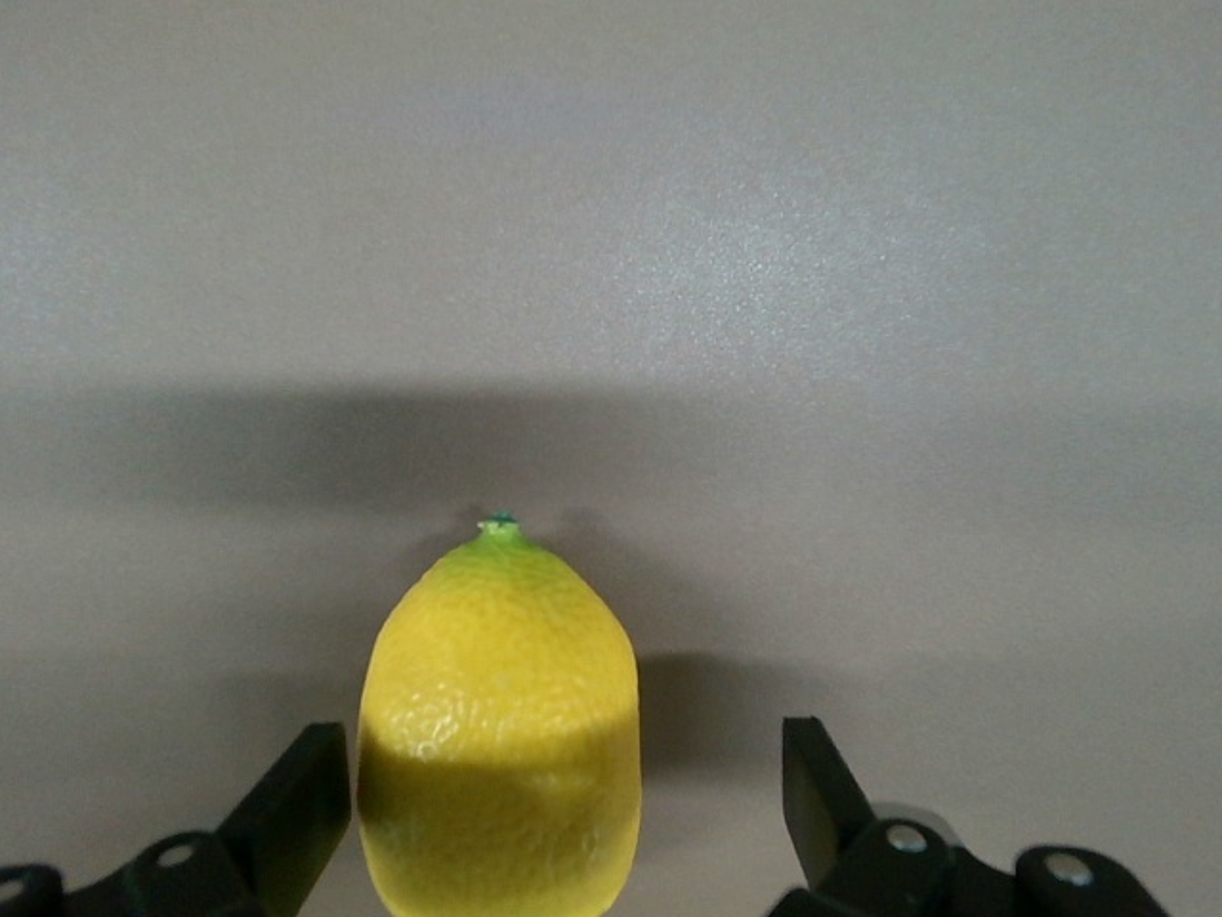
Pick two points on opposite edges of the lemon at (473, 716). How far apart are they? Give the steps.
Actual span ≈ 5.4 cm
Endpoints: (361, 716), (636, 716)
Span in pixels = 636 - 361 = 275 px
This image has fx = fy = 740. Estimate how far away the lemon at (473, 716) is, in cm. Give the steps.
Distance from the camera = focal length · actual span / span in pixels = 740 · 5.4 / 275 = 14.5 cm
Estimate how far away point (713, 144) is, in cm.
17.0
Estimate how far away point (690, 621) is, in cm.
18.6
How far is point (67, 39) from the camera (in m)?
0.166
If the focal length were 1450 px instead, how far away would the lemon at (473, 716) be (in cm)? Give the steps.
Distance from the camera = focal length · actual span / span in pixels = 1450 · 5.4 / 275 = 28.5 cm
